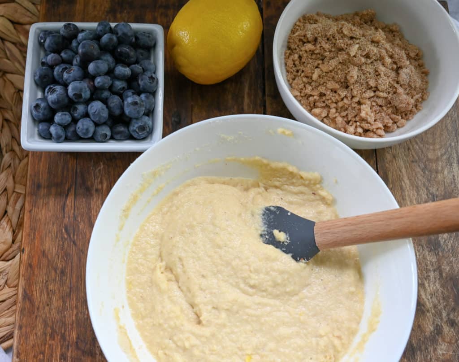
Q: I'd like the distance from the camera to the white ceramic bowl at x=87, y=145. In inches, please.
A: Roughly 22.1 inches.
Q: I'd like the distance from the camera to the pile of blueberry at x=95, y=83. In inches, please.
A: Roughly 22.0 inches.
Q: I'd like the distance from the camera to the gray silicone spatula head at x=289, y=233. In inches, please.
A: Roughly 21.9 inches.
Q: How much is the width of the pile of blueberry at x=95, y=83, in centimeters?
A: 9.6 centimeters, roughly.
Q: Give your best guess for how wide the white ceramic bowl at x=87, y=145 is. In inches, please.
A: It measures about 4.1 inches.
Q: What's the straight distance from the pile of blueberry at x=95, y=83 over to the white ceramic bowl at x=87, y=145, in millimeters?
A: Close to 45 millimeters.
